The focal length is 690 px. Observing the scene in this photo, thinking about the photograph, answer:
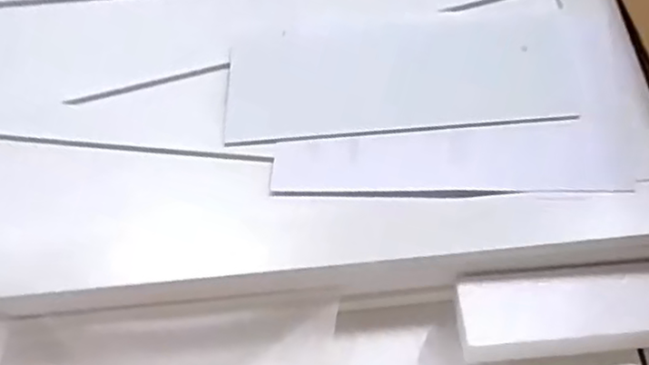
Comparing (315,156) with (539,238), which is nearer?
(539,238)

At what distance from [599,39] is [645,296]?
0.245 meters

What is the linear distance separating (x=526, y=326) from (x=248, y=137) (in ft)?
0.910

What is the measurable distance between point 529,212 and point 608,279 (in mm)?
79

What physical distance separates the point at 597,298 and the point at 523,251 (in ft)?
0.215

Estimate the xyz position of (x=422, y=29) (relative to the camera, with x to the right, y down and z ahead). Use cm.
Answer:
(9.4, -14.2, 66.6)

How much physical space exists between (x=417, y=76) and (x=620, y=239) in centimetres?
23.3

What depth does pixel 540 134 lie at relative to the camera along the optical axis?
0.568 m

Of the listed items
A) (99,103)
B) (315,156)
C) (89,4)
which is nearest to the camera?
(315,156)

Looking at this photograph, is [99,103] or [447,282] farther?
[99,103]

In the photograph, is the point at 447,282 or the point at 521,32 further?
the point at 521,32

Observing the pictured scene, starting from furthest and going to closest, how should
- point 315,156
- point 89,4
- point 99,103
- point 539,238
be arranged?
point 89,4
point 99,103
point 315,156
point 539,238

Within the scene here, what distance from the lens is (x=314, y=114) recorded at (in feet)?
2.014

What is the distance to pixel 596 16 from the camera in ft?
2.093

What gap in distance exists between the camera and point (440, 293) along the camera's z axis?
528 mm

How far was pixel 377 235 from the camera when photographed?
1.779 ft

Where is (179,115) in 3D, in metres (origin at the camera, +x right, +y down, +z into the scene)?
(-0.120, -0.054, 0.619)

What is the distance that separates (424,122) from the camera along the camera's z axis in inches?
23.62

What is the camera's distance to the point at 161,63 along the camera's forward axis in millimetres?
663

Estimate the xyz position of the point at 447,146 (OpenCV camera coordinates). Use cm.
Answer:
(10.4, -3.0, 57.7)

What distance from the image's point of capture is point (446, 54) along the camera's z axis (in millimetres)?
643

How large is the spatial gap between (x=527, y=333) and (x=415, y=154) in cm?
17.5

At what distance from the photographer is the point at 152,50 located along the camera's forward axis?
67.1 centimetres
